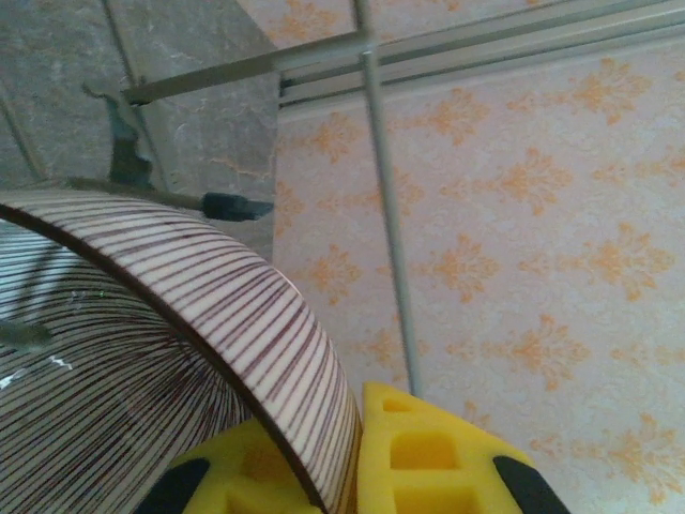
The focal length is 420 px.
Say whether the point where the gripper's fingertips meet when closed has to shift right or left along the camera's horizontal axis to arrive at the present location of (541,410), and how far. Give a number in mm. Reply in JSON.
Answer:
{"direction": "right", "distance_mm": 152}

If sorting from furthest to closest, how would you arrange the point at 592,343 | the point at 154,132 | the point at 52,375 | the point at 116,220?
the point at 592,343 → the point at 154,132 → the point at 52,375 → the point at 116,220

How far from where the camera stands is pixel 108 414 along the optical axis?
11.1 centimetres

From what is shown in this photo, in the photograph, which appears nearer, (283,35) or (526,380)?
(526,380)

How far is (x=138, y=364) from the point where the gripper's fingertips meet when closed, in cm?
6.1

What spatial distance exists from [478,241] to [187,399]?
29.9cm

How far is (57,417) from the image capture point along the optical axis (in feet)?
0.346

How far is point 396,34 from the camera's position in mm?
382

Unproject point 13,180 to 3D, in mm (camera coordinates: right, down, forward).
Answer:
(-141, -31, 176)

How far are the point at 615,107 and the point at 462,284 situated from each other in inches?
7.49

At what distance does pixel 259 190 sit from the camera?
354 millimetres

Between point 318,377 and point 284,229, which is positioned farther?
point 284,229

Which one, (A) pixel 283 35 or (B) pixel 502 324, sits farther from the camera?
(A) pixel 283 35

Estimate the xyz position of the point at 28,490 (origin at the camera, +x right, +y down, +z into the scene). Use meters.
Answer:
(-0.077, 0.058, 0.101)

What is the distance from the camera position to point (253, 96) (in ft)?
1.155

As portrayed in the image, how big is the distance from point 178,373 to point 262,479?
2.61 inches

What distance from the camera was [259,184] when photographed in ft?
1.164

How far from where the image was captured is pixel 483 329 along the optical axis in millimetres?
351

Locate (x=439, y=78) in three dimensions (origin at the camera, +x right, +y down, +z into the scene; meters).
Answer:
(0.087, -0.164, 0.391)

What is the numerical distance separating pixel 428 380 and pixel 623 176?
0.229 meters

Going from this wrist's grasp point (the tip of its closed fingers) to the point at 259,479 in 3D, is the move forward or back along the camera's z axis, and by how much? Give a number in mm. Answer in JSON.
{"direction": "back", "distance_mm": 34}

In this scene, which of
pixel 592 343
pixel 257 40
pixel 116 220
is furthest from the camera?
pixel 257 40

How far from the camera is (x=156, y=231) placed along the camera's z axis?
0.199ft

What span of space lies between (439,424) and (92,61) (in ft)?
0.791

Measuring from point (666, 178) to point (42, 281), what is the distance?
1.287ft

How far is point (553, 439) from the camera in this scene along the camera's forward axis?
0.318 meters

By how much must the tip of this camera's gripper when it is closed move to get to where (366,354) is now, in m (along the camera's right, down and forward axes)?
(0.018, 0.057, 0.288)
